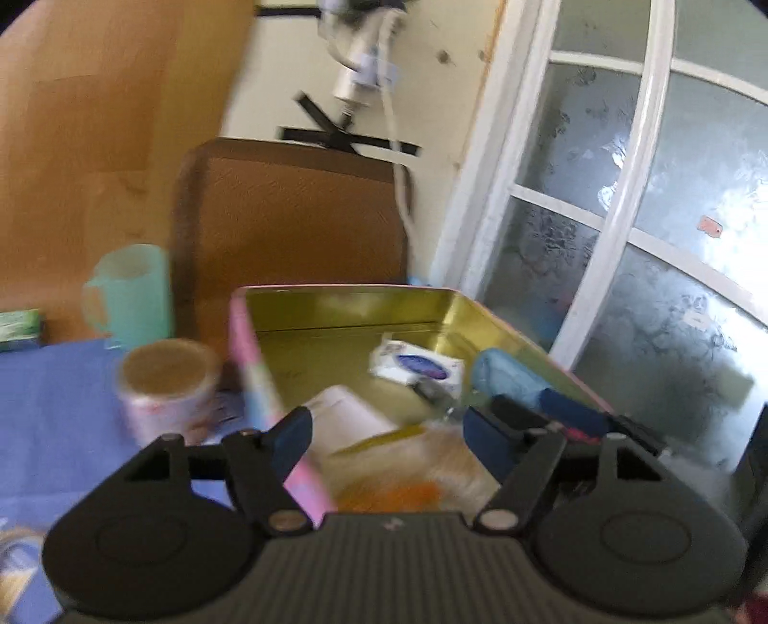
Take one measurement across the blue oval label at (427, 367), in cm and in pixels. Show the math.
Actual size: about 5.9 cm
Endpoints: (397, 357), (448, 374)
Apparent size = sqrt((448 - 397)^2 + (374 - 357)^2) = 54 px
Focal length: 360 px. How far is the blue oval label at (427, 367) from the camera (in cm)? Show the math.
Distance from the camera = focal length * actual size / apparent size = 360 * 5.9 / 54 = 39.3 cm
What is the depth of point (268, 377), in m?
0.320
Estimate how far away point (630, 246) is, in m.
0.386
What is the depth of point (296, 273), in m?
0.469
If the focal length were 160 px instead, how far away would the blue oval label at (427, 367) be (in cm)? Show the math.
Distance from the camera = focal length * actual size / apparent size = 160 * 5.9 / 54 = 17.5 cm
